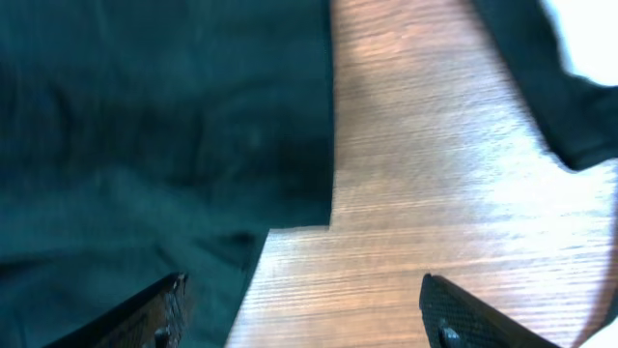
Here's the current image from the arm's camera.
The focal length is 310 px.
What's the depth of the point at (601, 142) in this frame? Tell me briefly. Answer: 12.8 cm or so.
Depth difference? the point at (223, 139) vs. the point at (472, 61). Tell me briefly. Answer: 2.7 cm more distance.
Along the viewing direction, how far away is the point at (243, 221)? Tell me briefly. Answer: 17.4 cm or so.
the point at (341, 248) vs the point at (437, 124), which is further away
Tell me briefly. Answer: The point at (341, 248) is more distant.
